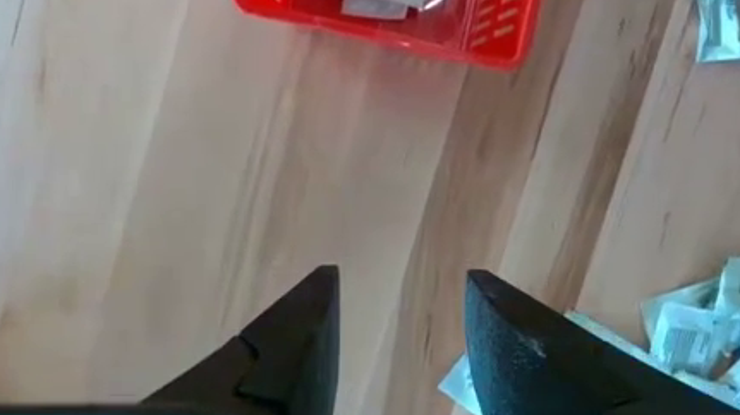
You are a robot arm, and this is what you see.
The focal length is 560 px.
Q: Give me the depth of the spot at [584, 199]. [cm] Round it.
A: 27 centimeters.
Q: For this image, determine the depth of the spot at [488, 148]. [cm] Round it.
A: 27 centimeters.
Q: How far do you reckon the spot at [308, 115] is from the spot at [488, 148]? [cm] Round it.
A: 9 centimeters.
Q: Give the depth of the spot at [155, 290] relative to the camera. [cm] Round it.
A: 26 centimeters.
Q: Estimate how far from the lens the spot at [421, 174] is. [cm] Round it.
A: 27 centimeters.
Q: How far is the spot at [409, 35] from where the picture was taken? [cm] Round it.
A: 25 centimeters.
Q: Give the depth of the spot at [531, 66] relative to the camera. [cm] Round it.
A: 26 centimeters.
